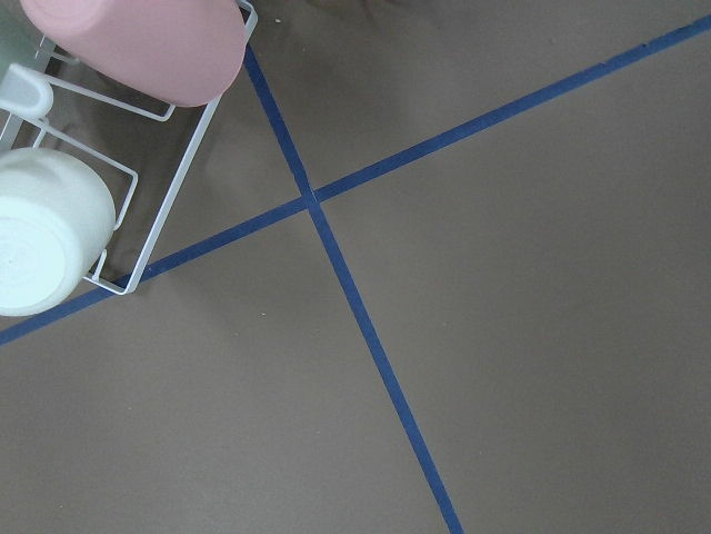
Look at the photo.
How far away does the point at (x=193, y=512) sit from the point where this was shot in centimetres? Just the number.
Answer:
39.5
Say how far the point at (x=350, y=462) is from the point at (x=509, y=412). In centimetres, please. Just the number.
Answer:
12.5
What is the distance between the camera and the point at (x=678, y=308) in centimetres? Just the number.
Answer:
38.1
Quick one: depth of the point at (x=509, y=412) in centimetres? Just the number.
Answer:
38.7
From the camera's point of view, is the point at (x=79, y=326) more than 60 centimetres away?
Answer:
no
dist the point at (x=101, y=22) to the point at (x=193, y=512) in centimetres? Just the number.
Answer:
33.9
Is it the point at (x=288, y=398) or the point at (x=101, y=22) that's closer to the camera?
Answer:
point at (x=101, y=22)
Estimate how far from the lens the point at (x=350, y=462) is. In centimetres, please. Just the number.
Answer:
39.1
